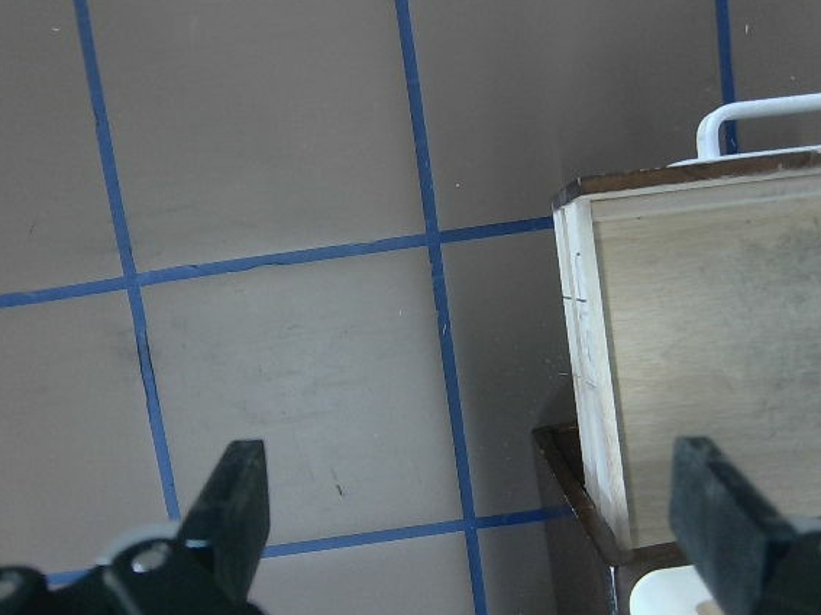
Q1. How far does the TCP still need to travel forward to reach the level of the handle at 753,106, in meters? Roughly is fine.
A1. 0.25 meters

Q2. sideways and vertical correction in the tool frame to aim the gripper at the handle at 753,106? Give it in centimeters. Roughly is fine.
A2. right 17 centimeters and up 9 centimeters

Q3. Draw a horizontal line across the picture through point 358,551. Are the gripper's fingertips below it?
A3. no

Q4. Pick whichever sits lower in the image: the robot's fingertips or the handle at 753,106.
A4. the robot's fingertips

